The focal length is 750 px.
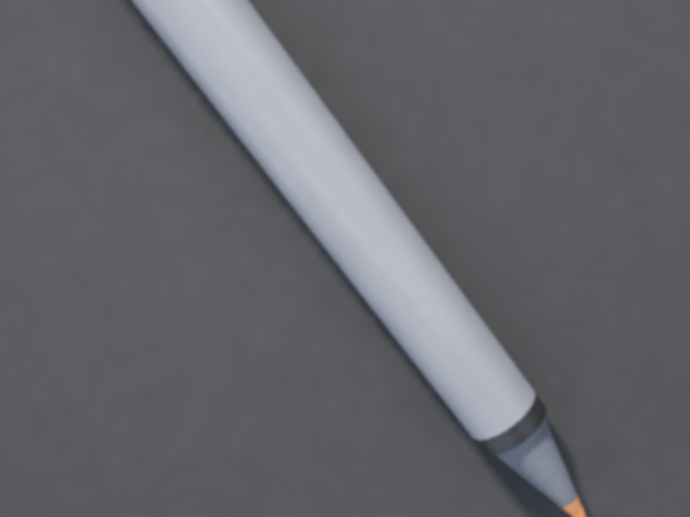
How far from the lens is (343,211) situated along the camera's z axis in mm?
87

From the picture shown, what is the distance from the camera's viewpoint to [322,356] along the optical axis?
0.103 meters

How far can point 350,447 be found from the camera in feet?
0.348

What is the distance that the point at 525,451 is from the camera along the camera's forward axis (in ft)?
0.304

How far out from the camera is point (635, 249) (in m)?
0.093

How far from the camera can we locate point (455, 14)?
9.0 cm

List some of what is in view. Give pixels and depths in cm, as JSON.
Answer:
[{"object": "pen", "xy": [314, 164], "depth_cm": 8.6}]
